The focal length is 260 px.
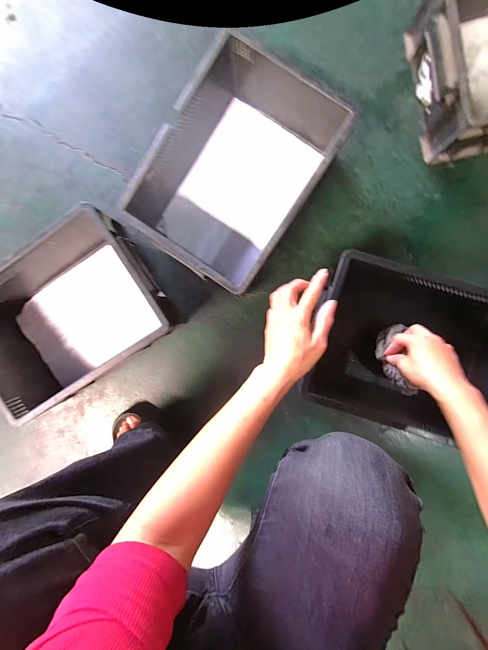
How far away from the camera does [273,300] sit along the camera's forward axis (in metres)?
0.361

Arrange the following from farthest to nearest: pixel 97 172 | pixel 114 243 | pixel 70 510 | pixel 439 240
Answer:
1. pixel 97 172
2. pixel 439 240
3. pixel 114 243
4. pixel 70 510

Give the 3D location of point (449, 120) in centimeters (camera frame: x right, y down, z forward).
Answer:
(33.3, -33.1, 42.2)

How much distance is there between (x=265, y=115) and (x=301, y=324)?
1.474ft

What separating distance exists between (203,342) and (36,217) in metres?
0.449

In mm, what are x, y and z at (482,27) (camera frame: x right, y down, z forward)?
(425, -532, 466)

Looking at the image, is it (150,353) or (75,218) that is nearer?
(75,218)

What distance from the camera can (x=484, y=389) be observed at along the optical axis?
462 millimetres

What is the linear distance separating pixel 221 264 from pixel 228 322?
0.389 feet

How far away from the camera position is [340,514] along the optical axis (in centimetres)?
20.6

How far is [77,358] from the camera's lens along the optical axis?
0.557m

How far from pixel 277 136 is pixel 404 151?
242 millimetres

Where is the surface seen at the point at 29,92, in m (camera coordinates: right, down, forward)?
(-0.454, -0.494, 0.554)

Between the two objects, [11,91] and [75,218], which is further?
[11,91]

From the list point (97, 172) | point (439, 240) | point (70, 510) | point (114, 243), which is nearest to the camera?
point (70, 510)

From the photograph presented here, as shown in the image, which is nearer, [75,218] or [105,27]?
[75,218]

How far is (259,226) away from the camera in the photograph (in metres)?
0.521

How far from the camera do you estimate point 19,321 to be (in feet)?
1.774

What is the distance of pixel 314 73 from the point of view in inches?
20.17

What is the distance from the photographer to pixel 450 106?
40.8 centimetres

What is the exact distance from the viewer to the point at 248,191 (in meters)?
0.524

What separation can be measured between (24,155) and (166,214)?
35.2 cm

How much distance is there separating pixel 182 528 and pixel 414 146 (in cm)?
69.5
